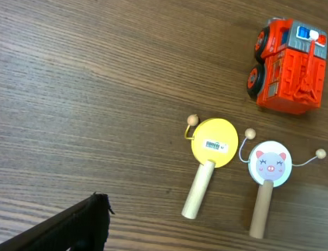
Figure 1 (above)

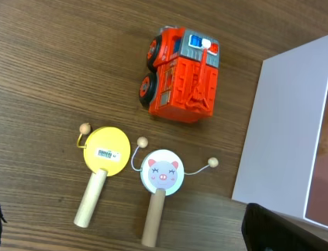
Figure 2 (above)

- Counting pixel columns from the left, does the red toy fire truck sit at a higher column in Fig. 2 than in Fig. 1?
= no
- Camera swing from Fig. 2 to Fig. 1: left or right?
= left
